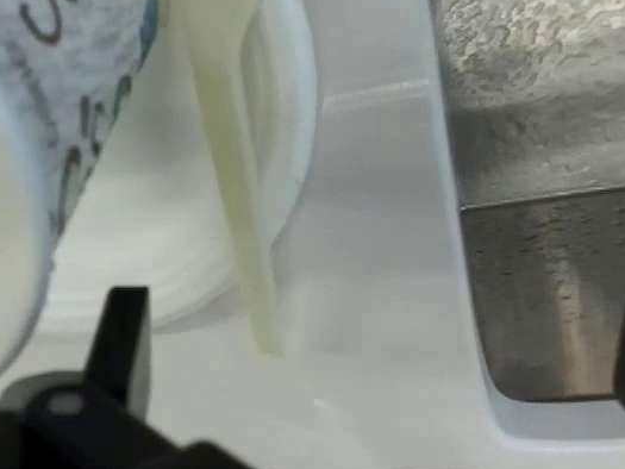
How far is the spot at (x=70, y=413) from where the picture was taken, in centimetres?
11

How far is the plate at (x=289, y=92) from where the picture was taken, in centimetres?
21

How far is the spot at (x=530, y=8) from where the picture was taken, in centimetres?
38

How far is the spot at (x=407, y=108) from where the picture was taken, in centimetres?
22

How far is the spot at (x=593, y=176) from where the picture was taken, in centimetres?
41

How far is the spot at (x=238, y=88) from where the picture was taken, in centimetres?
22

